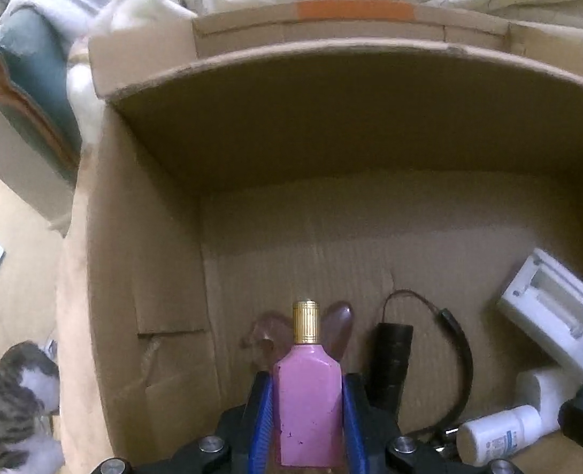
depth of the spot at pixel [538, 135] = 5.5 in
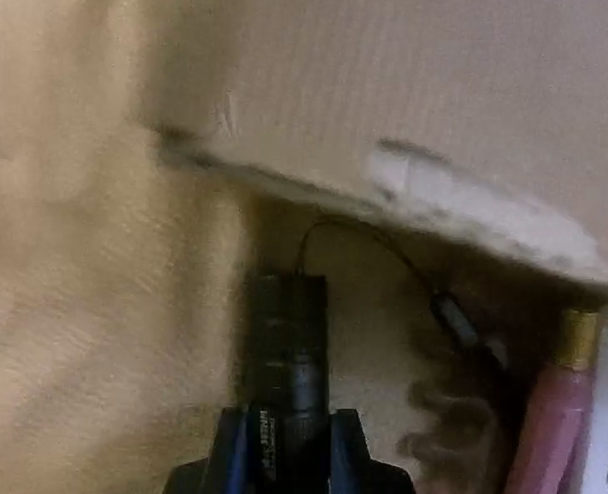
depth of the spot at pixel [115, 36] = 4.9 in
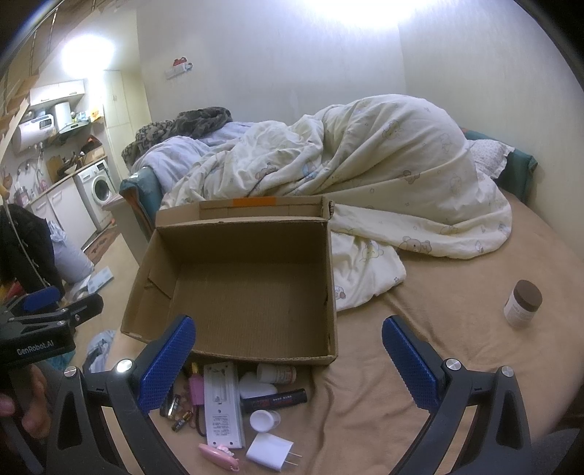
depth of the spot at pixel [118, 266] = 54.6 in
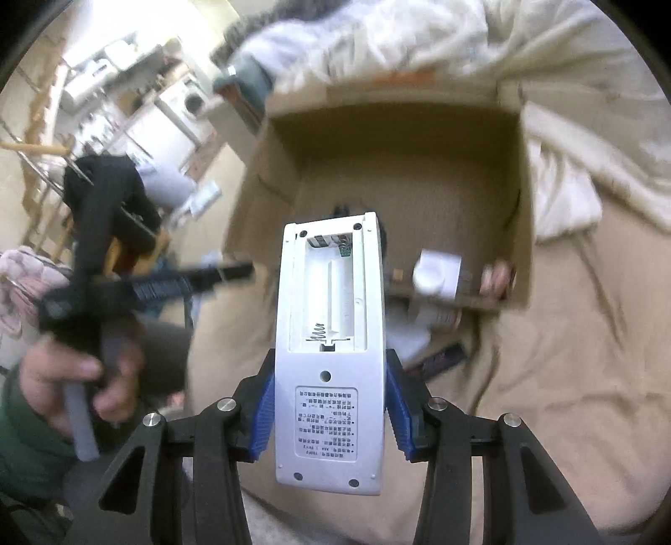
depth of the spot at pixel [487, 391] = 7.6 in
